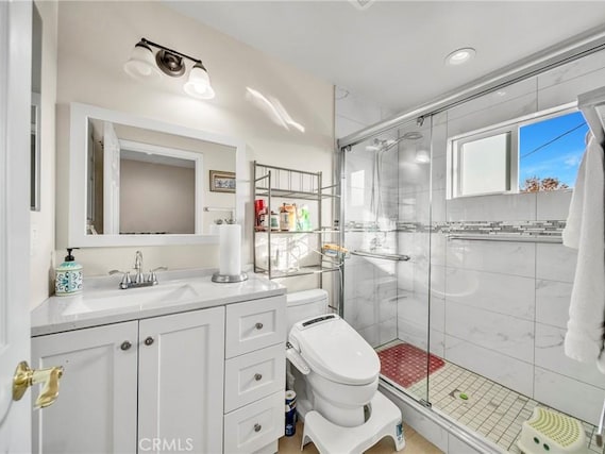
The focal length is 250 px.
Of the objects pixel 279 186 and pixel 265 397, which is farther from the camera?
pixel 279 186

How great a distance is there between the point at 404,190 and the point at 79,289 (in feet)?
7.68

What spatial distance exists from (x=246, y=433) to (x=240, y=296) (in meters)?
0.65

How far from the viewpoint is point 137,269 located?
4.38 ft

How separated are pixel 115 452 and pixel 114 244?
853mm

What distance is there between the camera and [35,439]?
2.59ft

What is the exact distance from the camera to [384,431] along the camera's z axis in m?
1.32

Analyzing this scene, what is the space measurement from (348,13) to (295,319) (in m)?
1.83

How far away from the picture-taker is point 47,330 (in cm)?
81

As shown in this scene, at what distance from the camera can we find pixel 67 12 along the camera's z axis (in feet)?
3.97

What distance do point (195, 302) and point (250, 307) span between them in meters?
0.24

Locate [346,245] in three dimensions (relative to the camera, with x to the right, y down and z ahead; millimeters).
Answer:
(383, 154, 2128)

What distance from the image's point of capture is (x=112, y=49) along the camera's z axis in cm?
130

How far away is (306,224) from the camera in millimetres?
1841

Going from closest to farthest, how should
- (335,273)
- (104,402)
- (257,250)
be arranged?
(104,402) < (257,250) < (335,273)

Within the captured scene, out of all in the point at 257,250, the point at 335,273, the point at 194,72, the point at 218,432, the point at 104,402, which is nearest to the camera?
the point at 104,402

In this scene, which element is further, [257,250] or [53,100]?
[257,250]

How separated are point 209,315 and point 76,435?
0.52 m

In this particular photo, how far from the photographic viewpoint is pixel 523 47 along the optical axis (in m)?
1.54

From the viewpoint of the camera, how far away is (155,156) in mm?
1424

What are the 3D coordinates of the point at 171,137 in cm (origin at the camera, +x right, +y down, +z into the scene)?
(-73, -51, 146)

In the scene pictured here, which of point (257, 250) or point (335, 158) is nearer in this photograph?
point (257, 250)

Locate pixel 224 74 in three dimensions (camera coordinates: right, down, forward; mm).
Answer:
(-483, -962, 1606)
